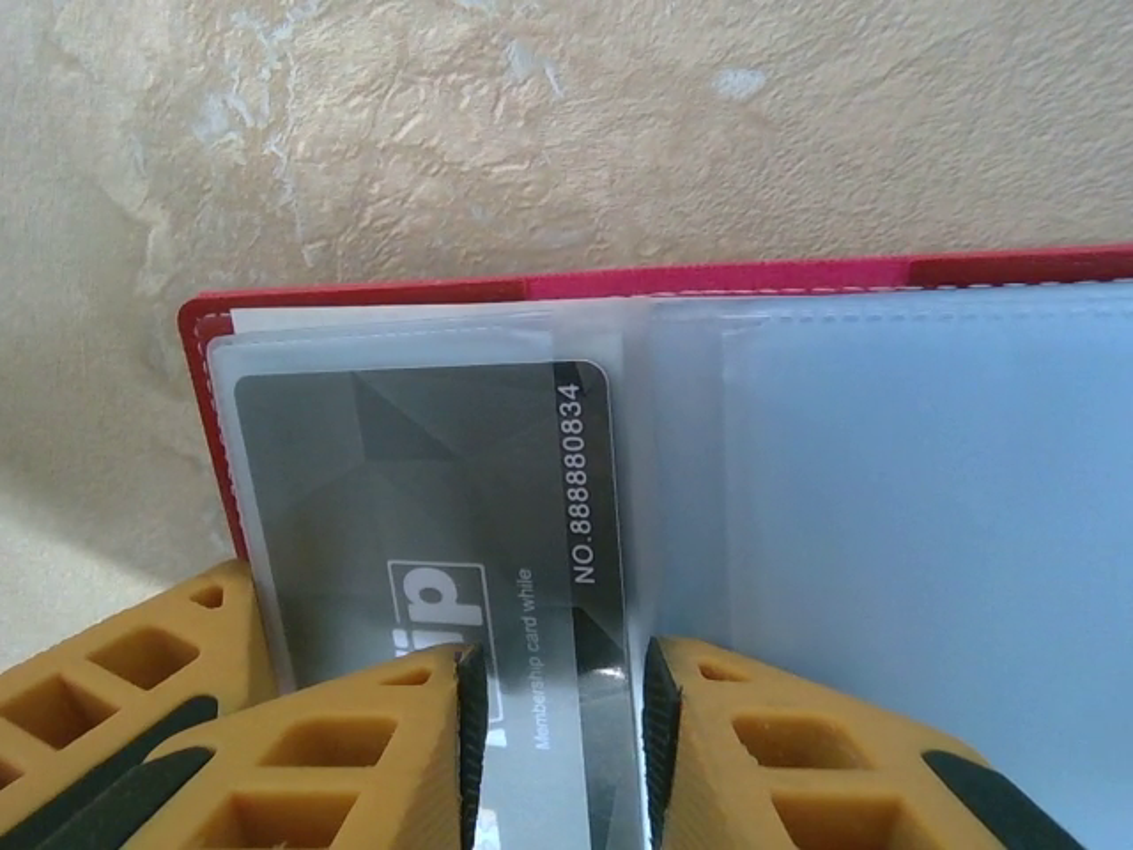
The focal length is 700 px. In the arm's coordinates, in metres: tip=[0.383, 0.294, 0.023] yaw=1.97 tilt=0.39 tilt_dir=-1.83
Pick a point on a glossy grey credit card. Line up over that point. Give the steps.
Glossy grey credit card: at (425, 479)
Where the gripper would land: (570, 666)
Offset right in the image ≈ -0.020 m
Offset up in the image ≈ 0.026 m
Image right, in the arm's axes = (cos(yaw), sin(yaw)) = (cos(1.97), sin(1.97)) = (-0.389, 0.921)
Image up, in the arm's axes = (-sin(yaw), cos(yaw)) = (-0.921, -0.389)
Move = offset right × image right + offset up × image up = -0.020 × (-0.389, 0.921) + 0.026 × (-0.921, -0.389) = (-0.016, -0.029) m
Target = tip + move = (0.383, 0.294) + (-0.016, -0.029) = (0.367, 0.265) m
Distance to move = √((-0.016)² + (-0.029)²) = 0.033 m
Lined up before the move (within 0.02 m)? 0.033 ≥ 0.02, so no
